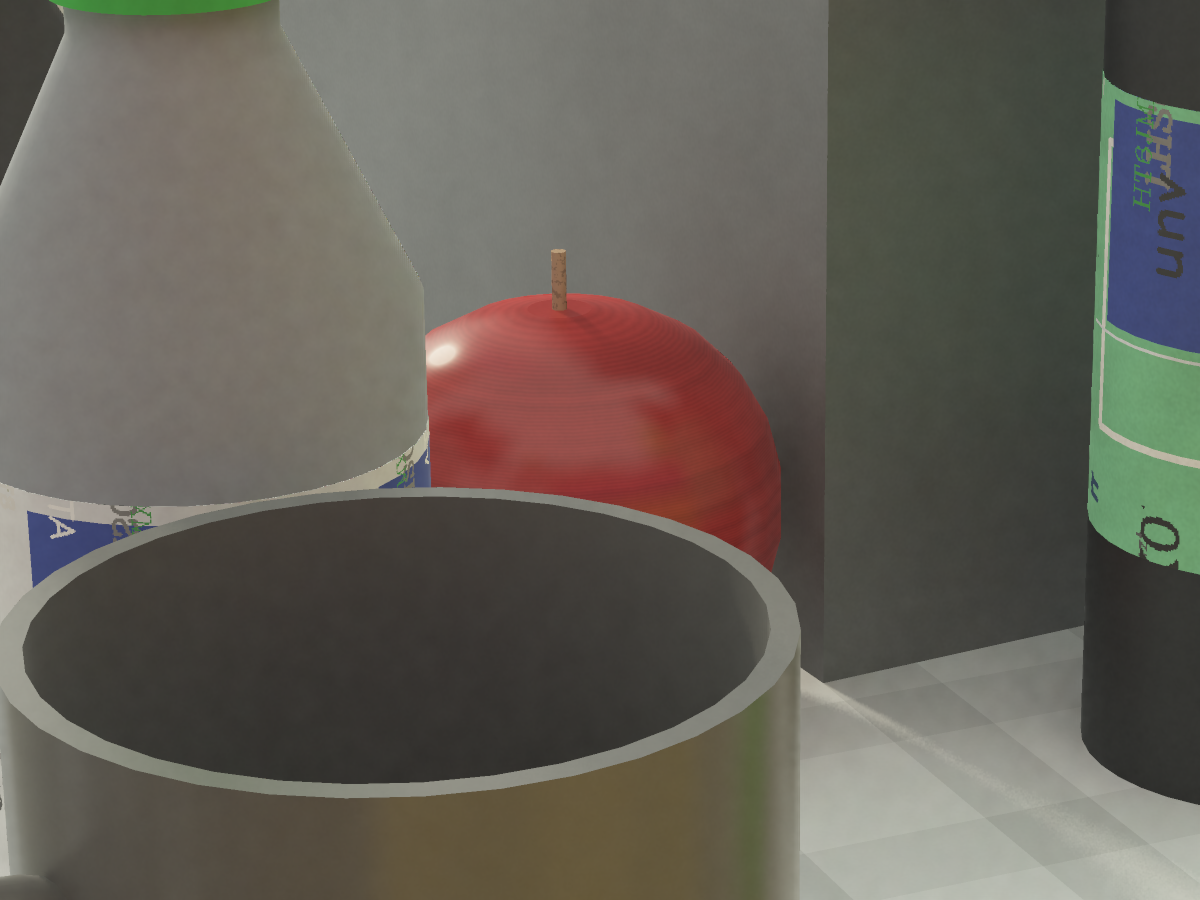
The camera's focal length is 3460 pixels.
i need the depth for pixel 785,533
A: 5.3in
B: 14.6in
C: 24.2in
D: 8.8in
C
Which one is deeper in the image, pixel 1080,611 or pixel 746,595?
A: pixel 746,595
B: pixel 1080,611
B
In this picture, how far from the camera is pixel 999,423?
A: 24.1in
B: 8.6in
C: 14.4in
A
Which one's nearer, pixel 893,696 or pixel 670,523?
A: pixel 893,696
B: pixel 670,523
B
need distance pixel 1080,611 to pixel 670,523
A: 10.6in
B: 7.1in
C: 15.8in
D: 23.5in
A
Any idea how far pixel 893,696 is from pixel 999,423?
A: 2.0in
B: 1.2in
A
Compute the depth of pixel 590,751 in camera coordinates.
A: 7.8in
B: 15.4in
C: 10.9in
D: 21.7in
B
